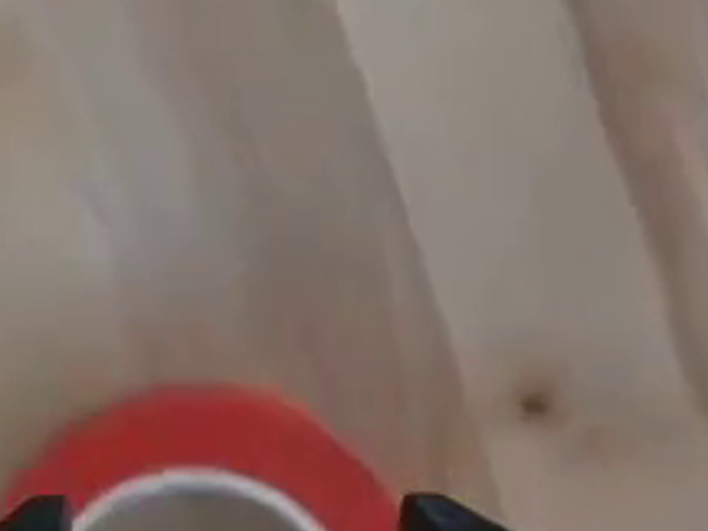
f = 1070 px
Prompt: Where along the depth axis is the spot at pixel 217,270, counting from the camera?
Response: 15.9cm.

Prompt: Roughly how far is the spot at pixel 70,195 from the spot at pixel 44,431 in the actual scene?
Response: 3.6cm.

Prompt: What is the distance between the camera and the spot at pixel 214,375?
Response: 15.8cm.

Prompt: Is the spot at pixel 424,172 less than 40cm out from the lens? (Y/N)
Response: Y.

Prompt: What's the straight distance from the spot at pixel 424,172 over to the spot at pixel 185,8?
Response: 4.3cm.

